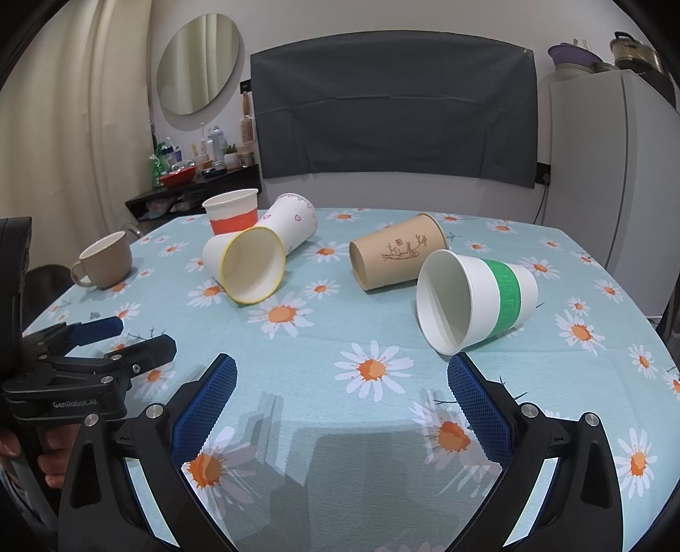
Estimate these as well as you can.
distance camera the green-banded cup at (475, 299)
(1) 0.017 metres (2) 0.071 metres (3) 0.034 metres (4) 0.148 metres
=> (4)
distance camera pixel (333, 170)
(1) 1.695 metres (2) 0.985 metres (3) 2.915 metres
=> (2)
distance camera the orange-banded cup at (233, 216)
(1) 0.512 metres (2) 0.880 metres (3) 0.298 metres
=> (3)
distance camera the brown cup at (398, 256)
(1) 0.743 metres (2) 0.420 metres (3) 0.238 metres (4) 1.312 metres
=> (3)
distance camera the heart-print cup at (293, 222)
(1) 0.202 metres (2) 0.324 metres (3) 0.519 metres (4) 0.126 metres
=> (2)
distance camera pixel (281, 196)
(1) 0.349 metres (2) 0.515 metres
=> (1)
